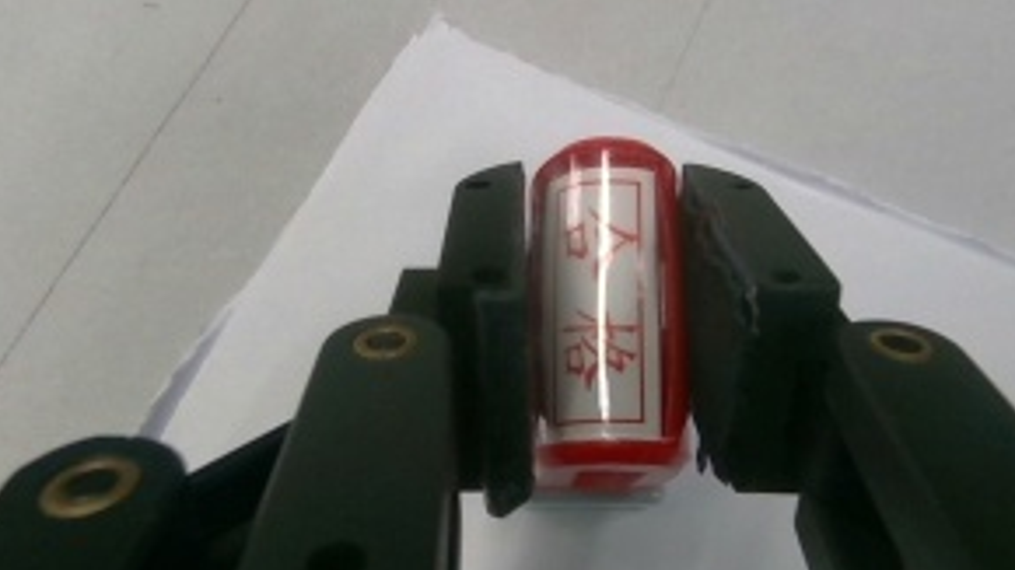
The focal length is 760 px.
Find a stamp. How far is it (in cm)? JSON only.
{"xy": [607, 312], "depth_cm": 10.3}
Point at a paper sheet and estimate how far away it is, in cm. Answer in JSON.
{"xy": [932, 305], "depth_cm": 14.3}
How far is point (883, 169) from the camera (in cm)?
15.4
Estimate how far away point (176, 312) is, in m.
0.142
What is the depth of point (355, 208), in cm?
14.7
